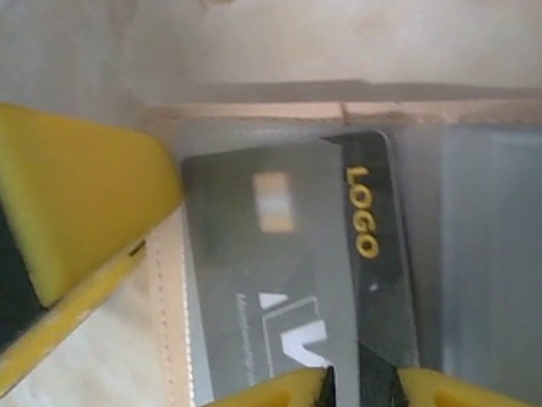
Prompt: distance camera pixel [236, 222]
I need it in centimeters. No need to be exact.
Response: The camera is 14 centimeters from pixel [236, 222].

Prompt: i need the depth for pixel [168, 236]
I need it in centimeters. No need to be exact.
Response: Depth: 16 centimeters.

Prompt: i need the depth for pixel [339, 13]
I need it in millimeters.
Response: It's 116 millimeters away.

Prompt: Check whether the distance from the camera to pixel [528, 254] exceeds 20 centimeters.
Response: no

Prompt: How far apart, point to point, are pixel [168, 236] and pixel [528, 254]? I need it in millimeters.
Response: Close to 94 millimeters.

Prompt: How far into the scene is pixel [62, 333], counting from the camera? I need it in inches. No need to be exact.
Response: Looks like 6 inches.

